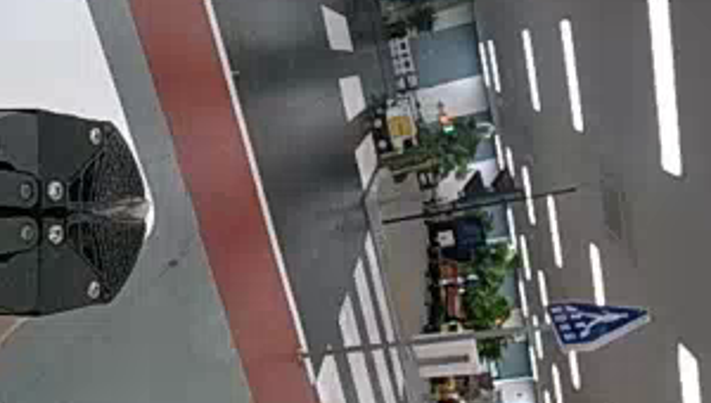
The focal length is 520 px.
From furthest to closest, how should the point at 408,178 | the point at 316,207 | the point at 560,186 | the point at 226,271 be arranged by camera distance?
the point at 408,178, the point at 560,186, the point at 316,207, the point at 226,271

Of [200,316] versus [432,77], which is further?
[432,77]

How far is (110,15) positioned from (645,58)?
382.7 centimetres

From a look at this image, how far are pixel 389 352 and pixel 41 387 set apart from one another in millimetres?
5538

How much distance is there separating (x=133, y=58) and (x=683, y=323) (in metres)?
4.484

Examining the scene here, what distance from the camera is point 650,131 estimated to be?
13.919 feet

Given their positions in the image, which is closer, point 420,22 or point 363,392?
point 363,392

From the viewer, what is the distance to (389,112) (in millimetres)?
8905

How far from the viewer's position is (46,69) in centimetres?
45.6

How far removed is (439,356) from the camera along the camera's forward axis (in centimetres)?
732.3

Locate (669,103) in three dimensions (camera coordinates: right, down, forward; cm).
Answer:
(216.3, -67.9, 371.0)

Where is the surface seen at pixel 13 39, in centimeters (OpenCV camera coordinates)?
(-29.7, -14.1, 42.4)

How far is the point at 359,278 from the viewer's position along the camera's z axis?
218.86 inches

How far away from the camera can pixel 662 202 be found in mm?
4286

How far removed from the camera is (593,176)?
6.126 m

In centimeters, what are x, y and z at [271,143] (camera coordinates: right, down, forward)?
(-60.0, -41.0, 361.7)

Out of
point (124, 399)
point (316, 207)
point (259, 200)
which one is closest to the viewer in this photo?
point (124, 399)

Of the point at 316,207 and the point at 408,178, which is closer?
the point at 316,207

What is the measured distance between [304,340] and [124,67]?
2.211 metres

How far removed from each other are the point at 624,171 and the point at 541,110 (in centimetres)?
349.1

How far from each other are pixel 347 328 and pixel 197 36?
2893mm

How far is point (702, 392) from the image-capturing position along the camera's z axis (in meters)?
4.141

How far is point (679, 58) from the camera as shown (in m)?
3.516
